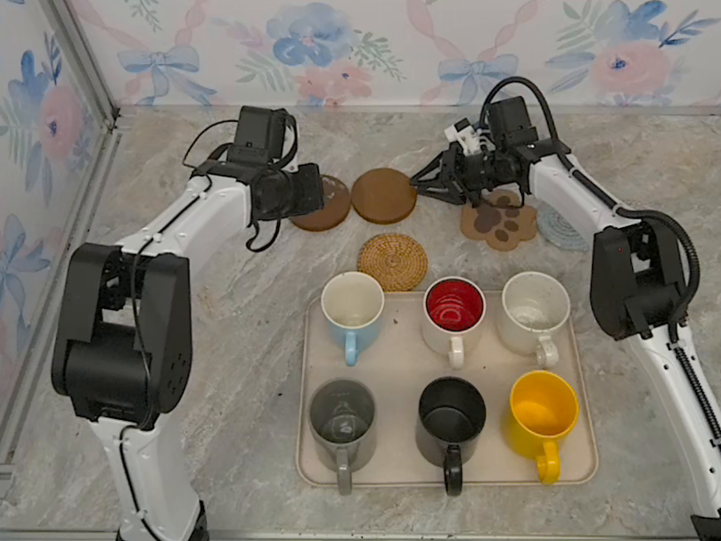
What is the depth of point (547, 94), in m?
1.247
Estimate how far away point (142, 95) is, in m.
1.243
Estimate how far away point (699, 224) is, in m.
1.076
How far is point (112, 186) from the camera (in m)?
1.134
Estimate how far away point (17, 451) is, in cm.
86.3
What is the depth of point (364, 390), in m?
0.785
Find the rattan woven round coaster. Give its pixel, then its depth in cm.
(397, 262), 102.2 cm
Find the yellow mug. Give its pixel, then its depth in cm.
(544, 405), 85.9 cm
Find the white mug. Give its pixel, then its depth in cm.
(536, 304), 93.5 cm
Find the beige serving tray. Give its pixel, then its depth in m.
(398, 361), 0.930 m
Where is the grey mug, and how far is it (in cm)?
(343, 417), 84.2 cm
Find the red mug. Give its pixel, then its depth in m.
(454, 307), 0.946 m
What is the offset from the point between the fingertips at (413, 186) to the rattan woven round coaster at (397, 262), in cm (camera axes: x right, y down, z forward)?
-2.8, 11.5, -8.7
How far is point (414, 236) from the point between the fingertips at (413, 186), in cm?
9.4
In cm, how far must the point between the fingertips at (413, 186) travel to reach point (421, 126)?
15.0
